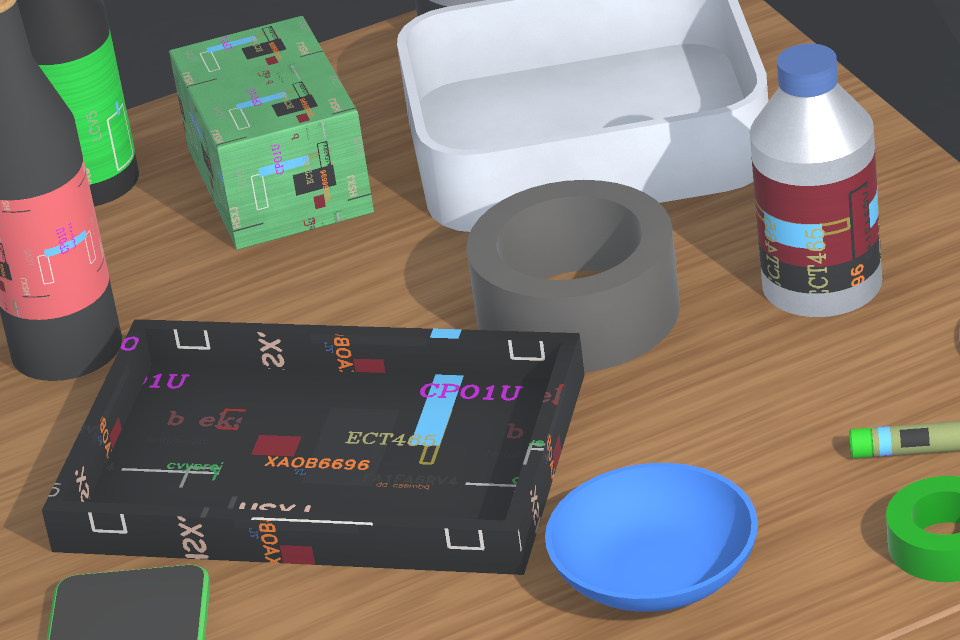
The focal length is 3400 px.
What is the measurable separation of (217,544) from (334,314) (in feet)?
0.670

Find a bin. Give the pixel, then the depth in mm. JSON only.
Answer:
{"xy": [579, 98], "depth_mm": 1955}

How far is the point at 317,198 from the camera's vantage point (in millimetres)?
1872

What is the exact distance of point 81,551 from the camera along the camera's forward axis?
65.83 inches

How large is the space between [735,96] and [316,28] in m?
1.425

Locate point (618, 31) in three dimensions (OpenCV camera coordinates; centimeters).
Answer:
(8.1, -16.8, 198.1)

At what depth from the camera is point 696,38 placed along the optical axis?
1.987 metres

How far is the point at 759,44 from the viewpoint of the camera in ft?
6.518

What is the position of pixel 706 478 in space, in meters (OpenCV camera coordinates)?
(0.108, 0.076, 1.626)

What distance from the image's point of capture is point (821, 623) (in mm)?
1568

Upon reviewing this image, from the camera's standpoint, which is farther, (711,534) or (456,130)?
(456,130)

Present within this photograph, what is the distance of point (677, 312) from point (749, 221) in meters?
0.092

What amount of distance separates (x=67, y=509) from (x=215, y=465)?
8.9 centimetres

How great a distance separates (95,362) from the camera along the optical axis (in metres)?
1.795

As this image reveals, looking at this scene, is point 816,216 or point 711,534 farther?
point 816,216

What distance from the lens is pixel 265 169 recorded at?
6.075 ft

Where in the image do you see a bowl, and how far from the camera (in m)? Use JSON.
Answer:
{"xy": [652, 536], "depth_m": 1.627}

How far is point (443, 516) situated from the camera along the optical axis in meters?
1.659

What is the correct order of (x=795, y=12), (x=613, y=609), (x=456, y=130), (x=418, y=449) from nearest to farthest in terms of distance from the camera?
1. (x=613, y=609)
2. (x=418, y=449)
3. (x=456, y=130)
4. (x=795, y=12)
